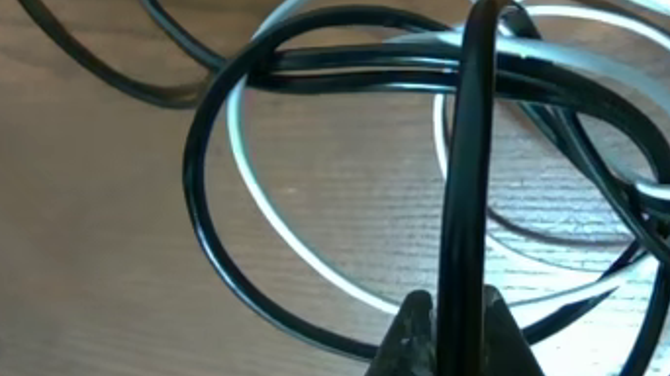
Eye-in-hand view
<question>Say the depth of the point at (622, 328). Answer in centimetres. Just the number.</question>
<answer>20.9</answer>
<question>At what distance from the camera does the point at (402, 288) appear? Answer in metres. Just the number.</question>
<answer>0.250</answer>
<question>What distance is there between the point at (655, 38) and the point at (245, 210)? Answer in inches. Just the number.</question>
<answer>7.0</answer>
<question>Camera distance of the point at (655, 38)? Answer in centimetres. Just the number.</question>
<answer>18.0</answer>
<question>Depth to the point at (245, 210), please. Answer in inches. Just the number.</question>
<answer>11.1</answer>
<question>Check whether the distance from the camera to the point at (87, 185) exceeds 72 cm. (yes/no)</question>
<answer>No.</answer>
